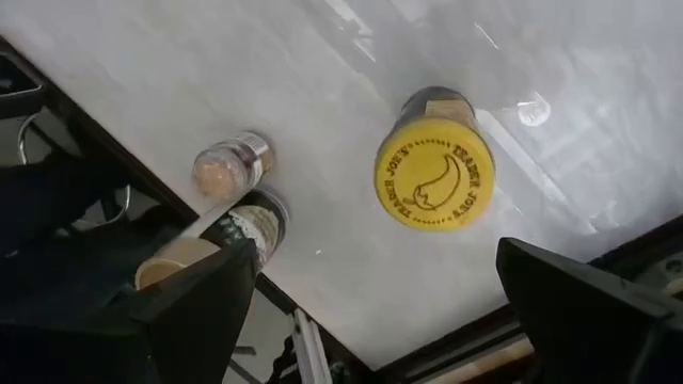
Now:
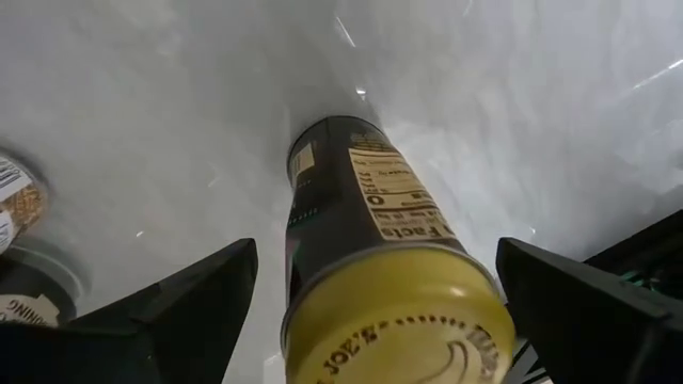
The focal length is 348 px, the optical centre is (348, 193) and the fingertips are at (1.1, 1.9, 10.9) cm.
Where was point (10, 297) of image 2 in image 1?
[260, 205]
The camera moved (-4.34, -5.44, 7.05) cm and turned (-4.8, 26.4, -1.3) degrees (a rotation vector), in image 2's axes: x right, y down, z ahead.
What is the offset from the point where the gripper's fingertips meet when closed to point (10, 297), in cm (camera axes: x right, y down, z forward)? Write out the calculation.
In image 1: (260, 205)
Lens distortion: small
Without the rotation = (260, 205) rotated by (4.8, -26.4, 1.3) degrees = (50, 170)
Shift in y = 170 - 297 = -127 px
Pixels from centre = 170 - 193 = -23 px
Depth = (focal length × move down - pixels from centre × move ahead) / shift = (348 × (-5.44) - (-23) × 7.05) / (-127) = (-1893.12 - (-162.15)) / (-127) = -1730.97 / (-127) = 13.6 cm
Right of the camera ≈ -13.4 cm
Down from the camera ≈ 4.1 cm
From the fingertips = (right, down, depth) - fingertips = (-13.4, 4.1, 13.6) - (1.1, 1.9, 10.9) = (-14.5, 2.2, 2.7) cm
Between the fingers? no
